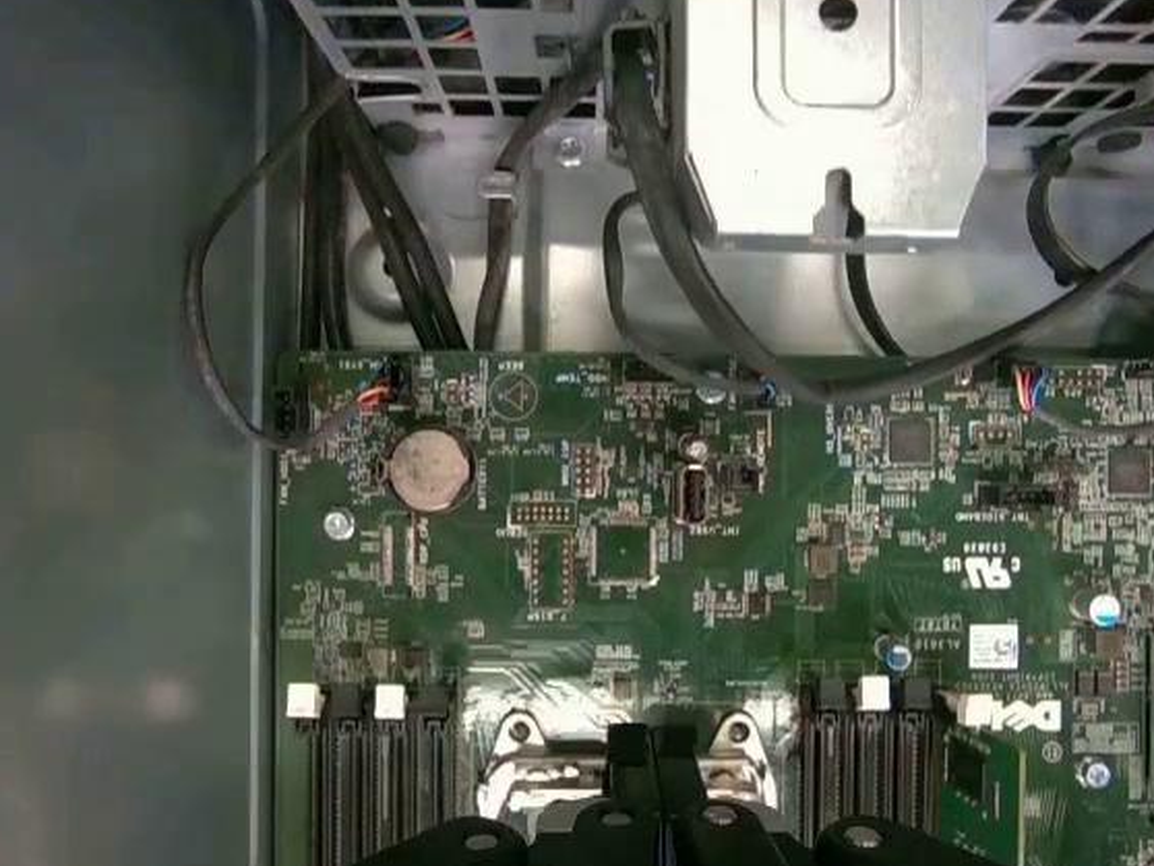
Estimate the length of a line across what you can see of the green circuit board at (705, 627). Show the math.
Real size ≈ 22.6 cm
Edge pixels: (276, 617), (1149, 639)
Size in the image = sqrt((1149 - 276)^2 + (639 - 617)^2) = 873 px
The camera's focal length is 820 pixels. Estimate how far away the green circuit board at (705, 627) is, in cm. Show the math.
Depth = focal length * real size / size in the image = 820 * 22.6 / 873 = 21.2 cm
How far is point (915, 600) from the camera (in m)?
0.211
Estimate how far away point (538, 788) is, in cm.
19.9
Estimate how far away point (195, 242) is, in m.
0.169
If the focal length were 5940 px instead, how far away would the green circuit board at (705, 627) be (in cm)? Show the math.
Depth = focal length * real size / size in the image = 5940 * 22.6 / 873 = 153.8 cm
